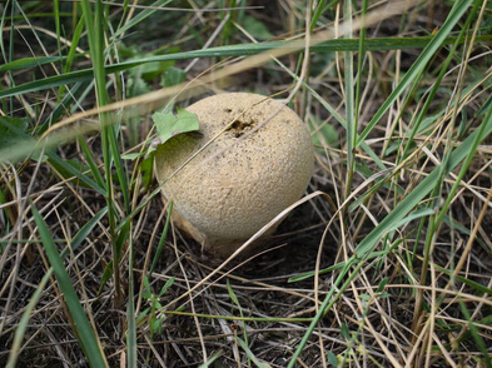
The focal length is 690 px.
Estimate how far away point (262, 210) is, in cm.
38.1
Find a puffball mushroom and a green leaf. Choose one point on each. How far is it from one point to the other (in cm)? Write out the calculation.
Puffball mushroom: at (234, 169), depth ≈ 37.3 cm
Green leaf: at (174, 124), depth ≈ 38.0 cm
Gap across the image ≈ 4.2 cm
Depth gap = 38.0 - 37.3 = 0.7 cm
Distance = √(gap across the image² + depth gap²) = √(4.2² + 0.7²) = 4.3 cm
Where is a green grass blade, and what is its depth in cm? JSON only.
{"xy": [220, 51], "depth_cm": 37.3}
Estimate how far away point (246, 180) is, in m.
0.373
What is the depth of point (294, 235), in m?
0.463
